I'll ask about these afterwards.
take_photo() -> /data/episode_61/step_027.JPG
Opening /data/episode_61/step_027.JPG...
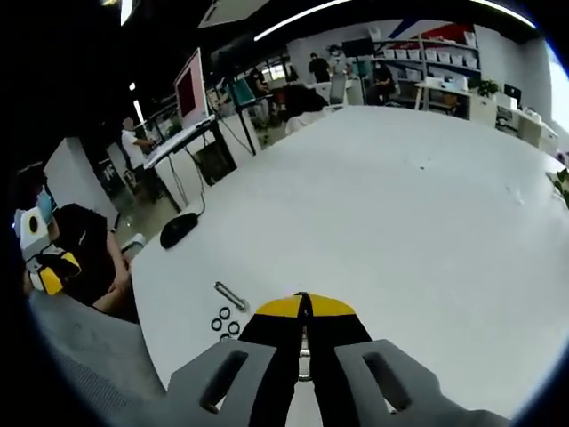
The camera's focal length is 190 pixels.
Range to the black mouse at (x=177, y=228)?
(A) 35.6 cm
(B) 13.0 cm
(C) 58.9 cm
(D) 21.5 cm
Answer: A
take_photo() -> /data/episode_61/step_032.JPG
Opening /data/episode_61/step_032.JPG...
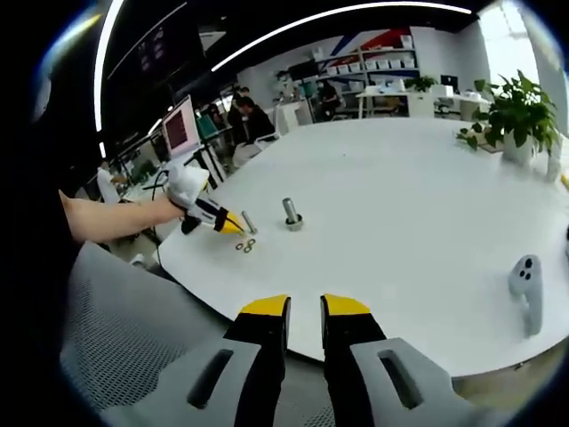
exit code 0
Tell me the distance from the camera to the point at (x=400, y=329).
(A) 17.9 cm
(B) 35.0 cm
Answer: A
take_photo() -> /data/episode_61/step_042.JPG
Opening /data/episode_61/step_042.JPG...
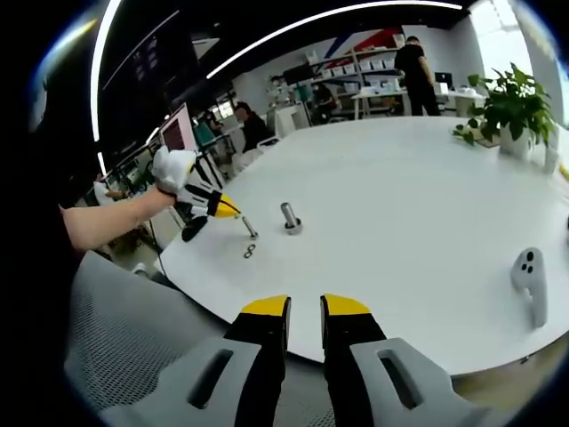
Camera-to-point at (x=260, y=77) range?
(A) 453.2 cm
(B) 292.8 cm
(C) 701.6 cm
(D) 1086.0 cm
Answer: A
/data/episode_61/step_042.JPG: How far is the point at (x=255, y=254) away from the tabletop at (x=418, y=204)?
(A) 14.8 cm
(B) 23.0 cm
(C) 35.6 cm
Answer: C
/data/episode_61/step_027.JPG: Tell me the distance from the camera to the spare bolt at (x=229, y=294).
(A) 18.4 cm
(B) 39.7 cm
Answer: A
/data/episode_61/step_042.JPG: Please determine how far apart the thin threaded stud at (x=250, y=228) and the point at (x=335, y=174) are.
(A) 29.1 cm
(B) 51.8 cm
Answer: A
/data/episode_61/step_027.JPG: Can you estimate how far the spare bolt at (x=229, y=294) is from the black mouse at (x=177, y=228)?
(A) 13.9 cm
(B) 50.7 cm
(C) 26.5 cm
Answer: C
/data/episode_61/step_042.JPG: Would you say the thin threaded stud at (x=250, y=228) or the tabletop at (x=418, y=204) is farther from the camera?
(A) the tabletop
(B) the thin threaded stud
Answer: B
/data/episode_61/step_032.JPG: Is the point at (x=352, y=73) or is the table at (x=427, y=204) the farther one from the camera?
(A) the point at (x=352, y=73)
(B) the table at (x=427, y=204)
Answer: A
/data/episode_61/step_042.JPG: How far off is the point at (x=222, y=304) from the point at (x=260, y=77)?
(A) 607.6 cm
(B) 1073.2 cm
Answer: A
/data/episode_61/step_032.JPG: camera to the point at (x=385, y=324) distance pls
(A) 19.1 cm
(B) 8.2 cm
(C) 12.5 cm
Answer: A
